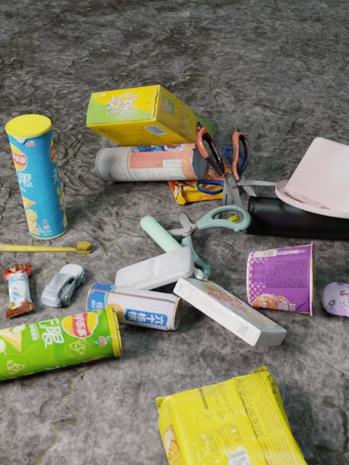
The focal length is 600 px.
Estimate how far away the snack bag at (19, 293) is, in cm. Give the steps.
Endpoints: (17, 265), (20, 315)
Physical size ≈ 7.8 cm
Size in the image = √((20 - 17)² + (315 - 265)²) = 50 px
Distance from the camera = focal length · physical size / size in the image = 600 · 7.8 / 50 = 93.6 cm
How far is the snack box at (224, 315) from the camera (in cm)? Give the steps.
Endpoints: (180, 279), (279, 345)
Physical size ≈ 17.4 cm
Size in the image = √((279 - 180)² + (345 - 279)²) = 119 px
Distance from the camera = focal length · physical size / size in the image = 600 · 17.4 / 119 = 87.7 cm
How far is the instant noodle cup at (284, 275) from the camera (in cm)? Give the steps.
Endpoints: (312, 242), (312, 316)
Physical size ≈ 11.1 cm
Size in the image = 316 - 242 = 74 px
Distance from the camera = focal length · physical size / size in the image = 600 · 11.1 / 74 = 90.0 cm
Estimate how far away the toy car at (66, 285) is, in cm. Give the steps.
Endpoints: (77, 264), (49, 306)
Physical size ≈ 8.0 cm
Size in the image = √((77 - 49)² + (306 - 264)²) = 50 px
Distance from the camera = focal length · physical size / size in the image = 600 · 8.0 / 50 = 96.0 cm
